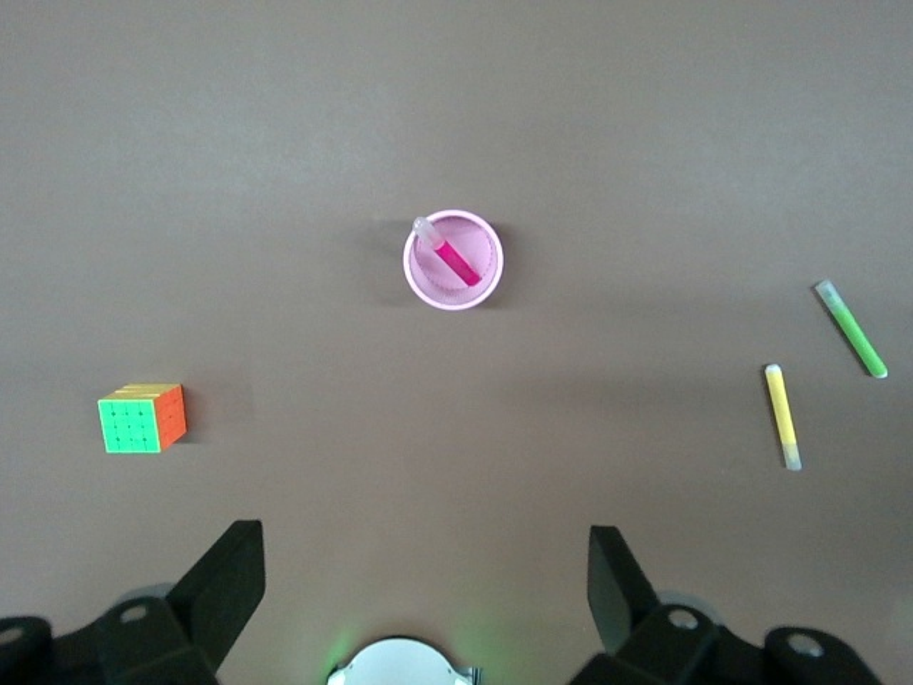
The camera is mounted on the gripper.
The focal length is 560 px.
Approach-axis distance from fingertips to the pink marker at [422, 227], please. Approx. 13.0 inches
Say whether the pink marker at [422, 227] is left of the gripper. Yes
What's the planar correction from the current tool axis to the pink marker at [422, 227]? 0.9 inches to the left / 5.5 inches up
